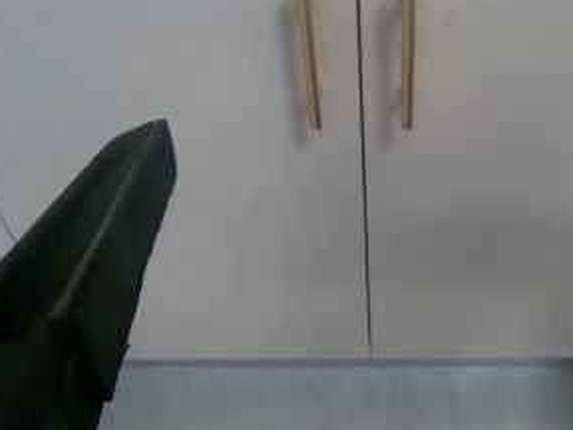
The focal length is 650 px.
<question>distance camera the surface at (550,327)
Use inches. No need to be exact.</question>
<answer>33</answer>
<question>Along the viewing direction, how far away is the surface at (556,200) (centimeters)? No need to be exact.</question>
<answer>65</answer>
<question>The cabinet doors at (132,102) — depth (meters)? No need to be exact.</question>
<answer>0.59</answer>
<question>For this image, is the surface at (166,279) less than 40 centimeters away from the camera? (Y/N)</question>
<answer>N.</answer>
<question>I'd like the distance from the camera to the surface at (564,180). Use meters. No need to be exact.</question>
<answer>0.63</answer>
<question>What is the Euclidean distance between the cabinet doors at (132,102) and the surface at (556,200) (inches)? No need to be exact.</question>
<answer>17</answer>
